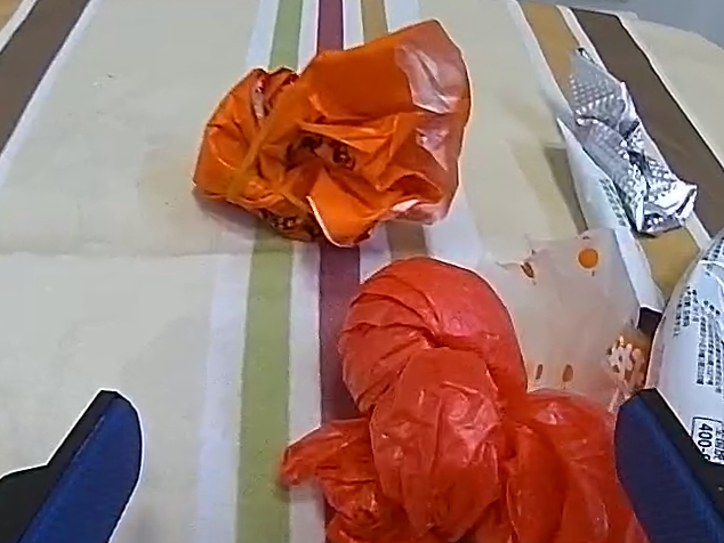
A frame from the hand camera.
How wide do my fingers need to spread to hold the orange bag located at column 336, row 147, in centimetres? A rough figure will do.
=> 5 cm
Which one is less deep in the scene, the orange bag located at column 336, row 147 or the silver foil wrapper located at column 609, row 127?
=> the orange bag
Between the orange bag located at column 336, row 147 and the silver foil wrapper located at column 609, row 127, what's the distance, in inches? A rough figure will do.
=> 5 in
